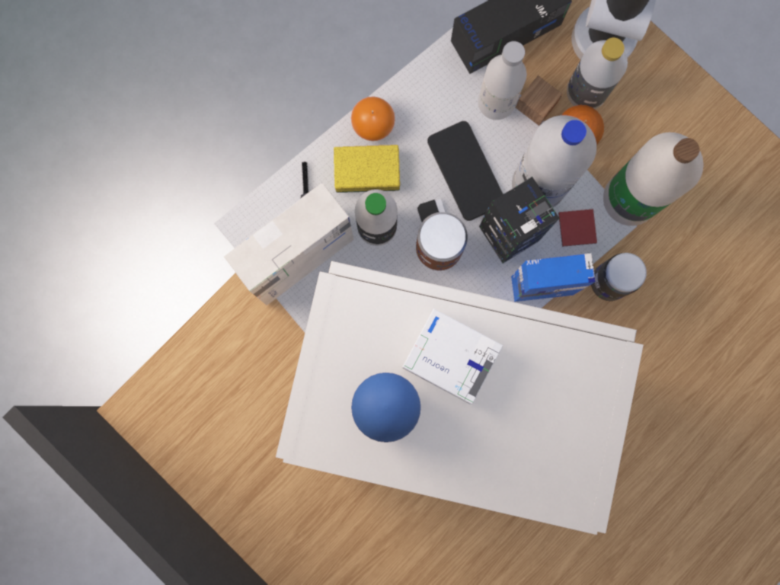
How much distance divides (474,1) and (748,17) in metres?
0.678

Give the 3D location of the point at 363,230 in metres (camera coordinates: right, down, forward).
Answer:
(-0.039, -0.092, 1.497)

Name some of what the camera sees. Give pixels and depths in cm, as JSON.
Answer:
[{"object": "bottle", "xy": [503, 82], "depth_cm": 146.8}, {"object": "box", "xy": [452, 356], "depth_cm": 107.9}]

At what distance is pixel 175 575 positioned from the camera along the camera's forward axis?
1.225 metres

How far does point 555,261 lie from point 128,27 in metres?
1.514

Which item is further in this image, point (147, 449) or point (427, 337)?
point (147, 449)

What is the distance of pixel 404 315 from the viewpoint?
111.3 centimetres

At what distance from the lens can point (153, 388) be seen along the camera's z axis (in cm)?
157.8

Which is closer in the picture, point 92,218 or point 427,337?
point 427,337

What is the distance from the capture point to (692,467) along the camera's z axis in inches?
61.62

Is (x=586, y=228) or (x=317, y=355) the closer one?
(x=317, y=355)

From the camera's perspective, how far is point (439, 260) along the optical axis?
4.895 feet

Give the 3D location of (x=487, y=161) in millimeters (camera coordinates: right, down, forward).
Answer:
(154, -208, 1611)

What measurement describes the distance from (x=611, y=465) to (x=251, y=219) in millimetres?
751

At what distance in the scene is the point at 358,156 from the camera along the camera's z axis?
62.32 inches

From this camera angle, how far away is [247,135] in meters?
2.467

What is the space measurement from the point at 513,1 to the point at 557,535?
2.683ft

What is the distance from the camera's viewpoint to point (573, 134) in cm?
130.5
